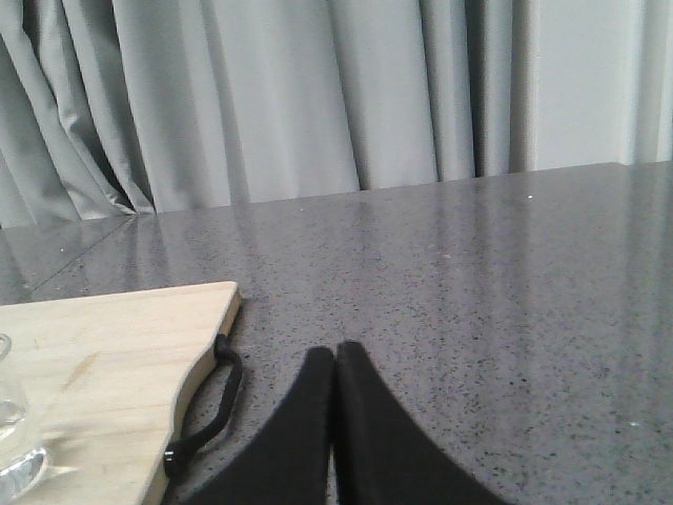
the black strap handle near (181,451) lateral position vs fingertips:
Left: 7.3 centimeters.
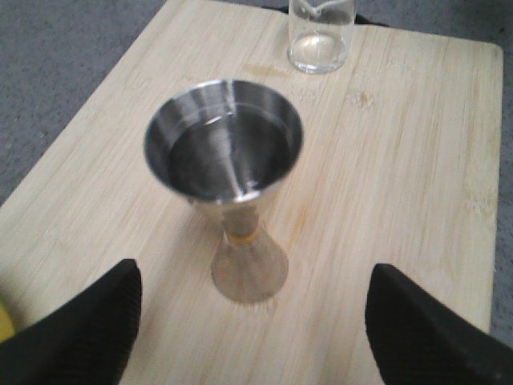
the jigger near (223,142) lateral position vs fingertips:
Left: 1.2 centimeters.
